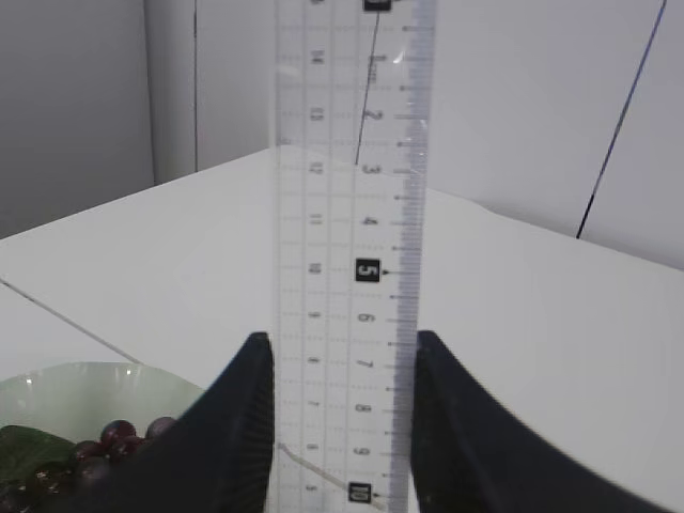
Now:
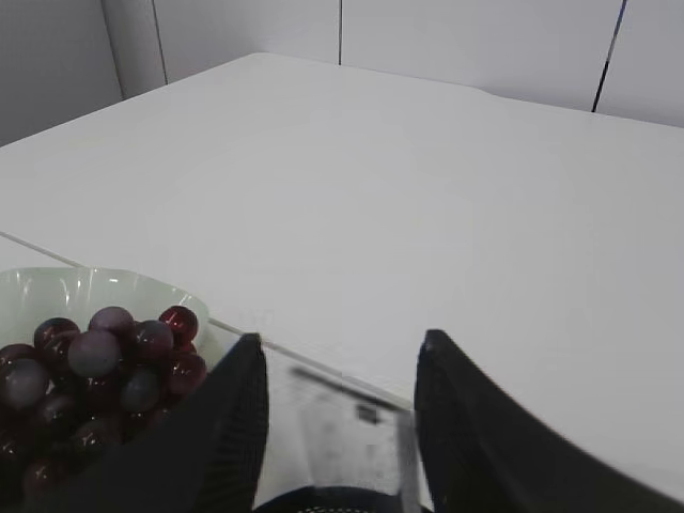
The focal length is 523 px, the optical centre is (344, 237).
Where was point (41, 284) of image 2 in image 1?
[95, 375]
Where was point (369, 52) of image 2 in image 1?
[384, 158]
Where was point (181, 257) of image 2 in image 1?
[205, 349]
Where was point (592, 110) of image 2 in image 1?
[577, 235]
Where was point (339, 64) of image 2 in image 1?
[356, 164]
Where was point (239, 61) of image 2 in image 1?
[267, 151]
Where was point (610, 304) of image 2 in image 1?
[570, 434]
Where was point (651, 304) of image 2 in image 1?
[605, 438]
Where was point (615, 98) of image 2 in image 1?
[598, 227]
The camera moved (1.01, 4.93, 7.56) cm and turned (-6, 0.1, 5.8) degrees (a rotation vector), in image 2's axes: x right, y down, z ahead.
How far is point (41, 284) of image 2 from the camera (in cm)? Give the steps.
In image 1: (95, 375)
Lens distortion: small
Without the rotation = (95, 375) rotated by (6, -0.1, -5.8) degrees = (112, 342)
Parallax in x = 112 − 41 = 71 px
Pixels from centre = 112 − 344 = -232 px
Depth = (focal length × move right − pixels from centre × move ahead) / parallax = (523 × 1.01 − (-232) × 7.56) / 71 = (528.23 − (-1753.92)) / 71 = 2282.15 / 71 = 32.1 cm
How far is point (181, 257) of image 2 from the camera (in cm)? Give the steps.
In image 1: (205, 349)
Lens distortion: small
Without the rotation = (205, 349) rotated by (6, -0.1, -5.8) degrees = (216, 306)
Parallax in y = 306 − 257 = 49 px
Pixels from centre = 306 − 237 = 69 px
Depth = (focal length × move down − pixels from centre × move ahead) / parallax = (523 × 4.93 − 69 × 7.56) / 49 = (2578.39 − 521.64) / 49 = 2056.75 / 49 = 42.0 cm
